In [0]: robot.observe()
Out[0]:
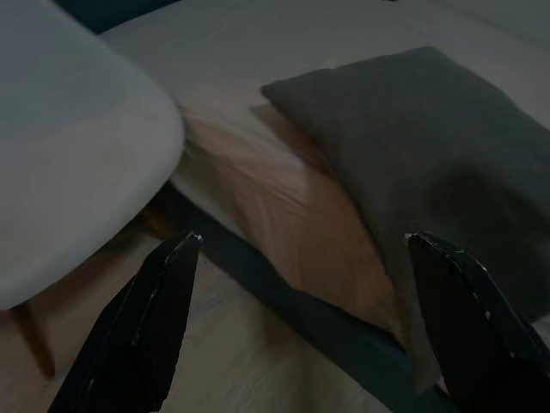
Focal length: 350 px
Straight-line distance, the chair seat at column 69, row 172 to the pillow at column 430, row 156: 425 mm.
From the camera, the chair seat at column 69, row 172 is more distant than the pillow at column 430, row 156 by 109 mm.
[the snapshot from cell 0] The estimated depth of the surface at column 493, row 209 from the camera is 301 mm.
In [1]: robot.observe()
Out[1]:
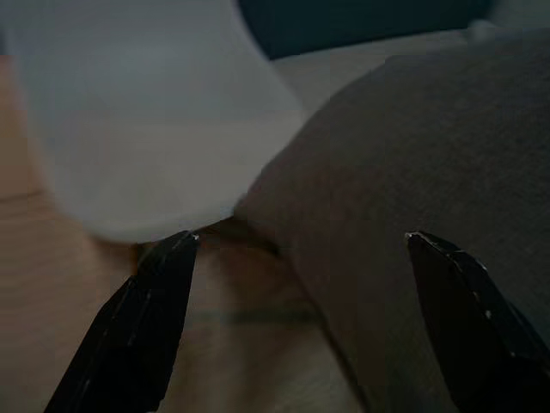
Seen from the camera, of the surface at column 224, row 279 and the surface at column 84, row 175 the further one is the surface at column 224, row 279.
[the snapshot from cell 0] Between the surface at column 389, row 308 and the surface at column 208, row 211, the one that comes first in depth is the surface at column 389, row 308.
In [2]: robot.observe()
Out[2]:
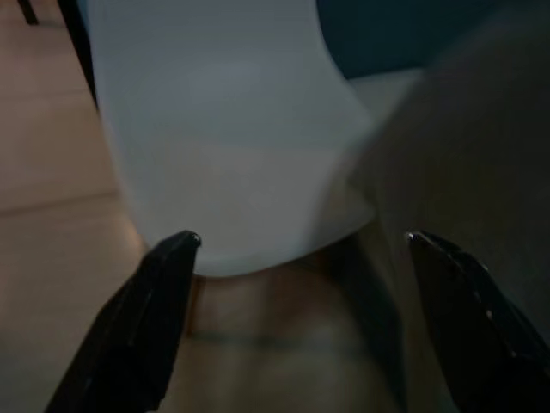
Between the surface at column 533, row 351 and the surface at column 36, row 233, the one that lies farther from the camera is the surface at column 36, row 233.
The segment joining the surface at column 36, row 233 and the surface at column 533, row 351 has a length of 1061 mm.
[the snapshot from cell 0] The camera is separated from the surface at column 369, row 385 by 666 mm.
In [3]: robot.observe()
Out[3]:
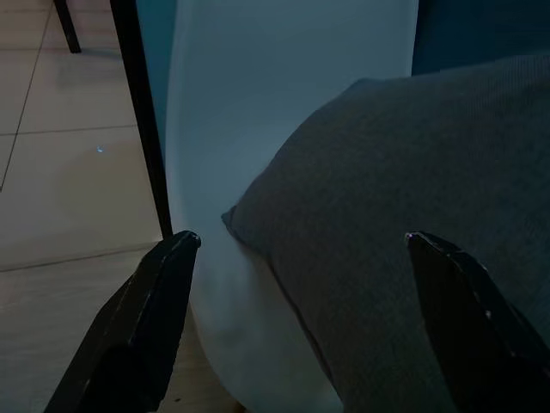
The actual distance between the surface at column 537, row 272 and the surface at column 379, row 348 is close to 83 mm.
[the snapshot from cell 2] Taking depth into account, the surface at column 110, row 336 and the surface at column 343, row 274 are 771 mm apart.
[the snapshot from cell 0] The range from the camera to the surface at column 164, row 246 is 91 mm.
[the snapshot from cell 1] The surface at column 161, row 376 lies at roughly 82 mm from the camera.
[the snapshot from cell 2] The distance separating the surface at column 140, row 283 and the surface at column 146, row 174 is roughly 413 mm.
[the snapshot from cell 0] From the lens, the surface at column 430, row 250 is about 94 mm away.
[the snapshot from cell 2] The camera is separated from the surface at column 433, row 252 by 97 mm.
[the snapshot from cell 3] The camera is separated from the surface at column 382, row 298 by 193 mm.
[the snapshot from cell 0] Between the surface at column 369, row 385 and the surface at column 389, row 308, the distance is 294 mm.
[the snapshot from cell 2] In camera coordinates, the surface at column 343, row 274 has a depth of 805 mm.
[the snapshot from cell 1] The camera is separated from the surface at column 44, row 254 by 861 mm.
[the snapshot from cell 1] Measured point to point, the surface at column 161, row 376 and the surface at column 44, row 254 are 957 mm apart.
